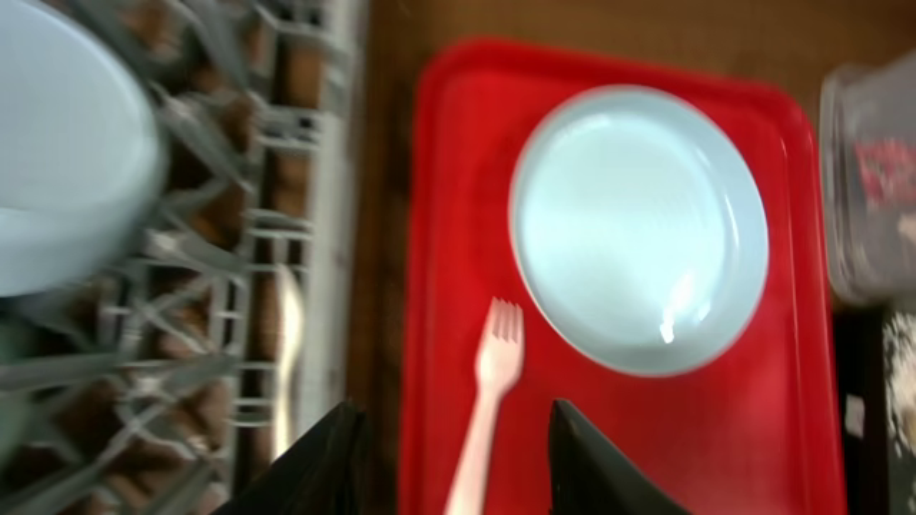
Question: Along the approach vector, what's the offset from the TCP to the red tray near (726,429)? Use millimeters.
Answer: For the fingertips to be even with the red tray near (726,429), the arm must advance 160 mm.

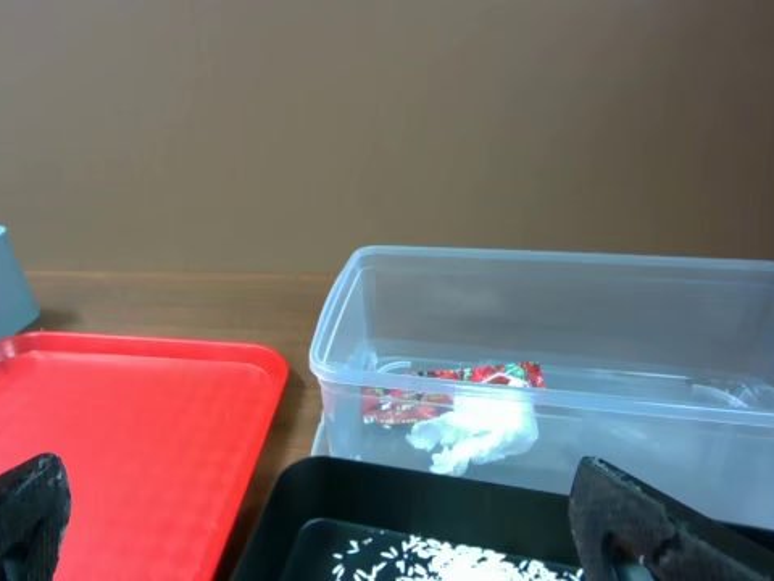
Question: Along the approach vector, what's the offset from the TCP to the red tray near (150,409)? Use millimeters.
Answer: For the fingertips to be even with the red tray near (150,409), the arm must advance 260 mm.

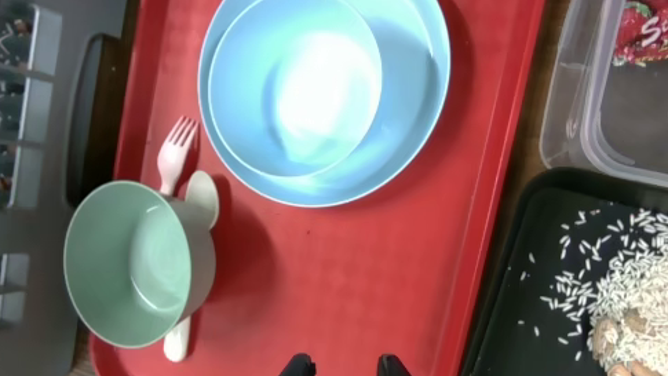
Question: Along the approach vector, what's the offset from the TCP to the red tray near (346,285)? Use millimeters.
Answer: For the fingertips to be even with the red tray near (346,285), the arm must advance 202 mm.

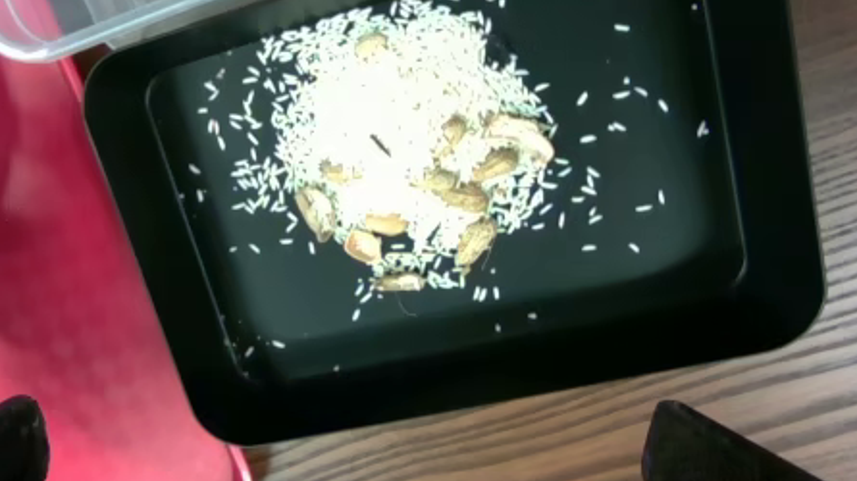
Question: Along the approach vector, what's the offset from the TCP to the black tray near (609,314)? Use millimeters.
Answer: For the fingertips to be even with the black tray near (609,314), the arm must advance 169 mm.

